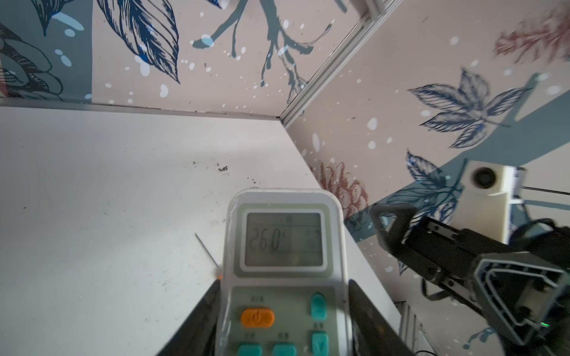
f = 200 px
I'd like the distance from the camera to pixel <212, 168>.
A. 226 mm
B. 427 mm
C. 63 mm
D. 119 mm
B.

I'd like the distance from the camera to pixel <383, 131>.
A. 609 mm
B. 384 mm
A.

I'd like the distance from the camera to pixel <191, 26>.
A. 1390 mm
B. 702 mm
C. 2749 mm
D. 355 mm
D.

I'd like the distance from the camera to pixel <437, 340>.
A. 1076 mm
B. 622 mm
B.

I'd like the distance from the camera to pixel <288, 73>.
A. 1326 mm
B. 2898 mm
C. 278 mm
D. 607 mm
D.

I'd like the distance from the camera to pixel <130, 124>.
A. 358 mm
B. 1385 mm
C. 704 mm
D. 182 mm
A.

